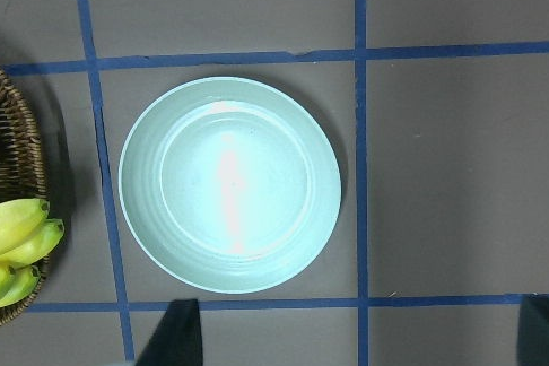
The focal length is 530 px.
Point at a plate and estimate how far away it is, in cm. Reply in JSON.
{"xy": [229, 186], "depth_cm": 48.4}
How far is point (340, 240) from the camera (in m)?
0.503
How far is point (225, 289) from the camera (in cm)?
48.9
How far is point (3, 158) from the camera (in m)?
0.483
